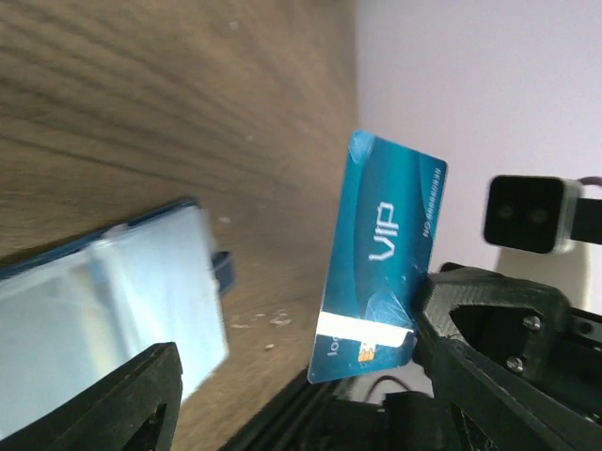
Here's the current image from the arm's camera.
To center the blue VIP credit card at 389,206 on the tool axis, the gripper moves 2.9 cm to the right and 2.5 cm up.
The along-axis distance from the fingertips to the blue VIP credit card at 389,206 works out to 4.8 cm.
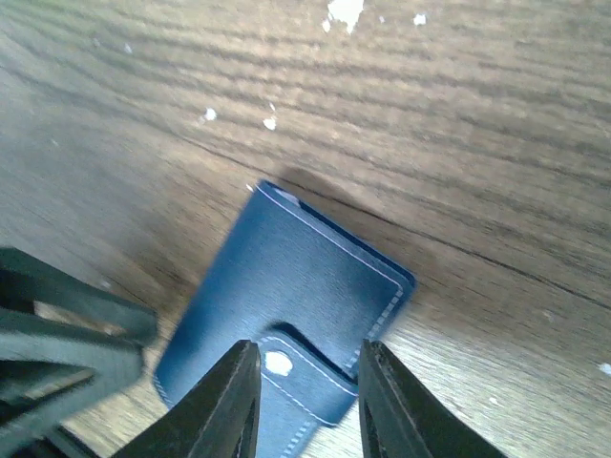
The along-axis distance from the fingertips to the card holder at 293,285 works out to 4.6 cm.
